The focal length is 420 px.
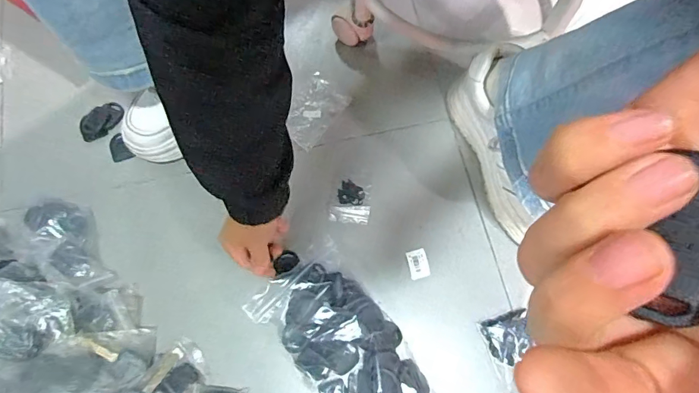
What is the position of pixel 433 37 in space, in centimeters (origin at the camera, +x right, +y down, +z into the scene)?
(10.3, -19.4, 51.4)

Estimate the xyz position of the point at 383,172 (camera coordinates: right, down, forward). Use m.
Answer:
(0.045, -0.032, 0.553)

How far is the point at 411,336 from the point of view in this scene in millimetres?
485

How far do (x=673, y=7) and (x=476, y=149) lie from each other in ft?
0.95

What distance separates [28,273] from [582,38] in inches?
23.83

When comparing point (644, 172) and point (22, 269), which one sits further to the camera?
point (22, 269)

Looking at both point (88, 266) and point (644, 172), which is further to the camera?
point (88, 266)

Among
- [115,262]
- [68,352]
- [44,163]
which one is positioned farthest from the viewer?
[44,163]

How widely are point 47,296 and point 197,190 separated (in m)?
0.20

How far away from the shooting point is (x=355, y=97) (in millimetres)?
578

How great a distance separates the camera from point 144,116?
0.50 meters

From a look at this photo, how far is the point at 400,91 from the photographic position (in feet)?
1.92

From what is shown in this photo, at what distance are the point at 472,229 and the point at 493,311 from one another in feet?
0.33

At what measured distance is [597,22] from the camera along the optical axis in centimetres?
32.6

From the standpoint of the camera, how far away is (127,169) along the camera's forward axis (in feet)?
1.82

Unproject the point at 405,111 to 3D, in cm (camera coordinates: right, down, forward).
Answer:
(7.8, -11.7, 57.7)

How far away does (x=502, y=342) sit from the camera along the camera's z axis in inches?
19.00

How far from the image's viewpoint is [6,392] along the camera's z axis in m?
0.43

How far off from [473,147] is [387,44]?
0.19m

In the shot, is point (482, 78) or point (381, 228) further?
point (381, 228)

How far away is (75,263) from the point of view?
0.48 meters

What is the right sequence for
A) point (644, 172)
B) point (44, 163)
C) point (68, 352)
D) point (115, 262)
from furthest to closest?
point (44, 163) > point (115, 262) > point (68, 352) > point (644, 172)

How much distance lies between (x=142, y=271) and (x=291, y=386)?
224 millimetres
